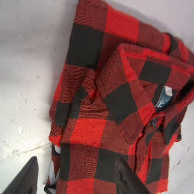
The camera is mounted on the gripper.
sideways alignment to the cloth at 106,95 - Right 3.2 cm.
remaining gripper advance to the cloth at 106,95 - 6.2 cm.
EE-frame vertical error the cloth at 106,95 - Up 1.9 cm.
